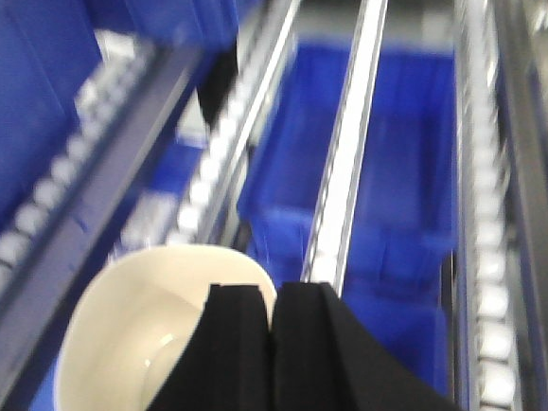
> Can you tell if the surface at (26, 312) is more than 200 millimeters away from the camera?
Yes
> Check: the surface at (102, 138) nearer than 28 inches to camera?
Yes
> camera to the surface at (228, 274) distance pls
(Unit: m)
Somewhere near 0.316 meters.
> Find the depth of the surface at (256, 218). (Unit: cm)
I'd estimate 79.2 centimeters.
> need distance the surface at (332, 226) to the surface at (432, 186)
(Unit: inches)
22.3 inches
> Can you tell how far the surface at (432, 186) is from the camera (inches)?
37.1 inches or so.
